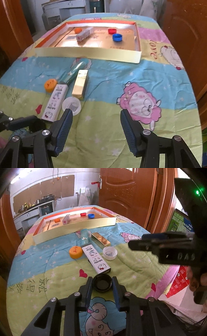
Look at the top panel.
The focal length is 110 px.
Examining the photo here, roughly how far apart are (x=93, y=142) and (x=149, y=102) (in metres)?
0.113

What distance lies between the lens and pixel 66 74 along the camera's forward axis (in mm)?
227

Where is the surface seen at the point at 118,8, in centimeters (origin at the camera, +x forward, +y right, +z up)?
(169.3, 30.9, 142.8)

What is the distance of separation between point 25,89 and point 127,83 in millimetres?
228

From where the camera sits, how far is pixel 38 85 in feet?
0.699

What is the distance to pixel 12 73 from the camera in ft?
0.807

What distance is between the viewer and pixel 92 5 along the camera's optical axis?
4.821 ft

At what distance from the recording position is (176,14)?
0.579 metres

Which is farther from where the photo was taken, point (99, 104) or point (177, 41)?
point (177, 41)

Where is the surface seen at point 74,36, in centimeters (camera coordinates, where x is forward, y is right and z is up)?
(35.1, -10.2, 16.8)

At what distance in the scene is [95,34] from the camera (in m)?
0.347

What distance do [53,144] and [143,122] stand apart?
0.134 meters

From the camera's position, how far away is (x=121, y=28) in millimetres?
382

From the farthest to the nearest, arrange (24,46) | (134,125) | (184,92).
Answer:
(24,46) → (184,92) → (134,125)

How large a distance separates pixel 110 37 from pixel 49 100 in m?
0.261

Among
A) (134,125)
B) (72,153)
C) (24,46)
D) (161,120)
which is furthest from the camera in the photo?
(24,46)

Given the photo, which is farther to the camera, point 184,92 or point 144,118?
point 184,92

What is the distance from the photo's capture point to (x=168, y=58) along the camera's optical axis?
0.259 metres

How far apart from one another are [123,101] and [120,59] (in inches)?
4.23

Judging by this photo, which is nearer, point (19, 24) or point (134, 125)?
point (134, 125)

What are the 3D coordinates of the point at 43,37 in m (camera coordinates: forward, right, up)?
(0.393, -0.260, 0.206)

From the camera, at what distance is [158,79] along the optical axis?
212 millimetres

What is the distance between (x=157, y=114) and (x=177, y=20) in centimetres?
84.7
